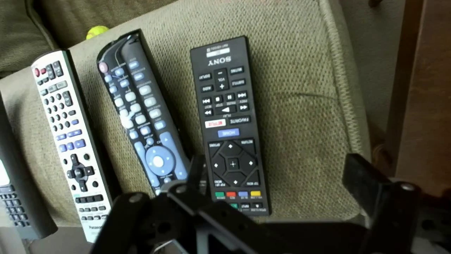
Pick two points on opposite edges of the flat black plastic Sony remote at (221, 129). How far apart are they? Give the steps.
Real size: about 3.8 cm
Endpoints: (202, 132), (256, 125)
Apparent size = sqrt((256 - 202)^2 + (132 - 125)^2) = 54 px
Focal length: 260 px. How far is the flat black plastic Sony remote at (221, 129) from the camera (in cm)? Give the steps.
Depth = focal length * real size / apparent size = 260 * 3.8 / 54 = 18.3 cm
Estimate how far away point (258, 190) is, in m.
0.173
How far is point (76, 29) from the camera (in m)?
0.542
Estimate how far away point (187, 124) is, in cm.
21.3
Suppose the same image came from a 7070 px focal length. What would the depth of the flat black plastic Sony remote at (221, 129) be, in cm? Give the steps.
Depth = focal length * real size / apparent size = 7070 * 3.8 / 54 = 497.5 cm
